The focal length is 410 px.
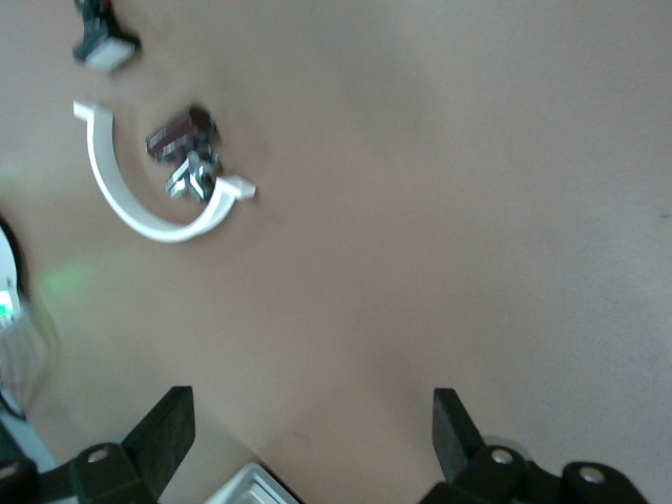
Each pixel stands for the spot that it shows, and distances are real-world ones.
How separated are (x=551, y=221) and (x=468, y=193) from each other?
6.0cm

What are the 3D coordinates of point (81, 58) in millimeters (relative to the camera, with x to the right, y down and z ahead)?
(-224, -172, 350)

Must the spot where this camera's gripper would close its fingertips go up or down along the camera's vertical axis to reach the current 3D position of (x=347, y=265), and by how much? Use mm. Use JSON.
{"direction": "up", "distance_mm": 55}

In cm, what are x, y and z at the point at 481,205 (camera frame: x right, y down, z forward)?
(10.5, -3.8, 29.9)

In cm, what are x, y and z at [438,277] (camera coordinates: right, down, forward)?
(8.0, 1.7, 32.9)

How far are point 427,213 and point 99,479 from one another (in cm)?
26.8

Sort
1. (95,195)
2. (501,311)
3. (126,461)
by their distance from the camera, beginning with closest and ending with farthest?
(126,461)
(501,311)
(95,195)

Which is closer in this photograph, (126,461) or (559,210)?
(126,461)

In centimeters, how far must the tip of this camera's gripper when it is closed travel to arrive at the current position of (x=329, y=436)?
29.3

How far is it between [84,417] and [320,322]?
44.5cm

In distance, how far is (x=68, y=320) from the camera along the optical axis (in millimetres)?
530

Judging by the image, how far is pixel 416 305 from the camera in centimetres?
34.4

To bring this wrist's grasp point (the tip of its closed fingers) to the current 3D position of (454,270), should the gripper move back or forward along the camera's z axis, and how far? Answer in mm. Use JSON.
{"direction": "forward", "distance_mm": 158}

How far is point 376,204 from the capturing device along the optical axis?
0.328 meters

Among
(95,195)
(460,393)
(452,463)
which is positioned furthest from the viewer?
(95,195)

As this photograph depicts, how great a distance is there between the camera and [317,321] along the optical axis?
386 millimetres

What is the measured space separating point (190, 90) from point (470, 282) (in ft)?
0.953

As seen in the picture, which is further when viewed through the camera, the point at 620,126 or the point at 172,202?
the point at 172,202

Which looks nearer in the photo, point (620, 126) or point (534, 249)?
point (620, 126)

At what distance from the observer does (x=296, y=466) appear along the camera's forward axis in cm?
46.1

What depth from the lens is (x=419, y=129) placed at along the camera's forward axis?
29.8 centimetres

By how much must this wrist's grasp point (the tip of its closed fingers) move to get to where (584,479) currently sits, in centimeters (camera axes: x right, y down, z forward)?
(6.7, -1.0, -7.0)

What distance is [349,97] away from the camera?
0.309 m

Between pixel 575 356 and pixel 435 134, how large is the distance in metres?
0.200

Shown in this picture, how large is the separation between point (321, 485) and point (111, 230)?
0.369 m

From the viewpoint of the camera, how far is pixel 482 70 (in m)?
0.272

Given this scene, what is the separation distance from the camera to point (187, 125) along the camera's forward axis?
339mm
